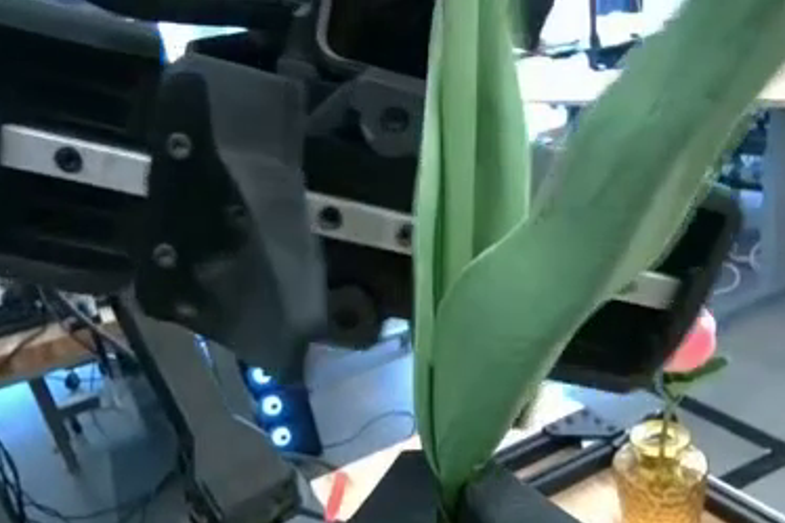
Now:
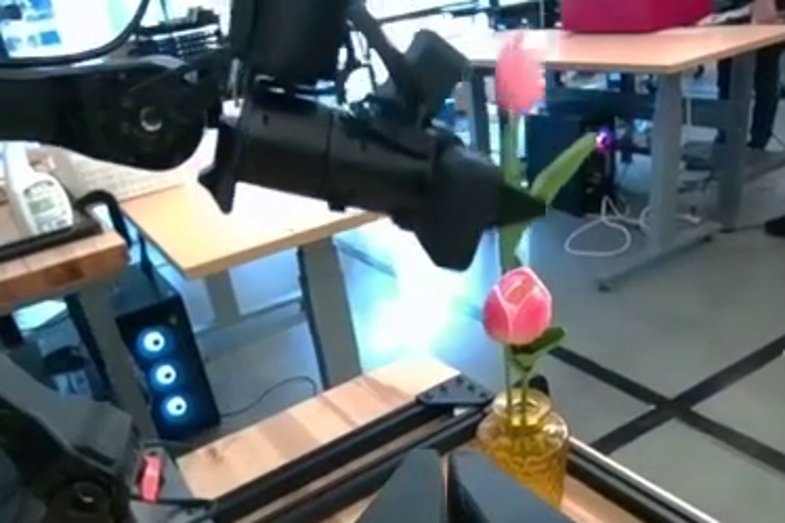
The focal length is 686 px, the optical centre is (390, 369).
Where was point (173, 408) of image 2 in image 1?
[278, 438]
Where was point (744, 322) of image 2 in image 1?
out of view
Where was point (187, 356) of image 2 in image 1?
[292, 389]
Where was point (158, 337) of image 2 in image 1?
[264, 370]
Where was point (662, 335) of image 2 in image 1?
[776, 376]
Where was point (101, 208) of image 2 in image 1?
hidden
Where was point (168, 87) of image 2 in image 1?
moved
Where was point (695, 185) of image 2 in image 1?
out of view
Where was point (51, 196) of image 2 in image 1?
hidden
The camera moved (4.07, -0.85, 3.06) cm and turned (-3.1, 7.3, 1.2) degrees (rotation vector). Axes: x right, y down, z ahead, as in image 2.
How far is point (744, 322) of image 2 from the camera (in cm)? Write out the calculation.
In image 1: out of view, so can't triangulate
Estimated depth ≈ 239.0 cm
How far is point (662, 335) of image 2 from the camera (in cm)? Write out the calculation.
In image 1: (776, 376)
Lens distortion: small
Without the rotation = (776, 376) rotated by (3.1, -7.3, -1.2) degrees = (668, 333)
Parallax in x = 668 − 662 = 6 px, too small to triangulate
Estimated depth ≈ 240.4 cm
